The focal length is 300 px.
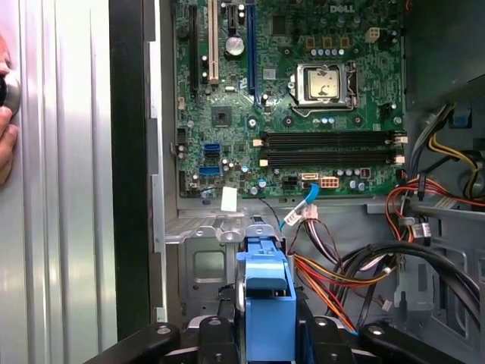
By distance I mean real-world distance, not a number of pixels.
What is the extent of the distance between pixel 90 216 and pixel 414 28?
0.410 m

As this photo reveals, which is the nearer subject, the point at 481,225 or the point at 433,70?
the point at 481,225

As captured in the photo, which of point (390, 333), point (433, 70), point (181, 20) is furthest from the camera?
point (181, 20)

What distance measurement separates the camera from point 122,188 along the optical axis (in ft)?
0.544

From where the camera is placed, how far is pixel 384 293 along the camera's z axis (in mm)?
334

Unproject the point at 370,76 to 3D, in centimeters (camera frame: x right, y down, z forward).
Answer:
(13.9, -11.9, 32.4)

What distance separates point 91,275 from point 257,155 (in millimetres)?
232

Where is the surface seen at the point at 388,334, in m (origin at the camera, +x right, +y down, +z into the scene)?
(0.050, 0.051, 0.102)

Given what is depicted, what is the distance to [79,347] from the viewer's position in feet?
1.108

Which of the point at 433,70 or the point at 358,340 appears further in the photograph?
the point at 433,70

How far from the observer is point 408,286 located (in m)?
0.283

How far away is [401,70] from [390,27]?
4.8 centimetres

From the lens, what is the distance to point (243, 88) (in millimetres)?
323

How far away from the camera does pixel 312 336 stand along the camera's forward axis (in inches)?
3.93

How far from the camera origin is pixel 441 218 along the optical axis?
0.267m

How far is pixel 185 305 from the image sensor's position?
13.20 inches

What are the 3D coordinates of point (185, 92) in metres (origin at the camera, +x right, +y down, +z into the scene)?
(-0.060, -0.100, 0.322)

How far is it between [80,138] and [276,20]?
254 mm

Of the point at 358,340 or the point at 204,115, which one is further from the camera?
the point at 204,115

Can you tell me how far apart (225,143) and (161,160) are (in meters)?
0.156

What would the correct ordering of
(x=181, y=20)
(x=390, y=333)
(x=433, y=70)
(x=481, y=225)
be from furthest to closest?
(x=181, y=20), (x=433, y=70), (x=481, y=225), (x=390, y=333)

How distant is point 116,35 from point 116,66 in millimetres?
17

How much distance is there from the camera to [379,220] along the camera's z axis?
1.103 ft
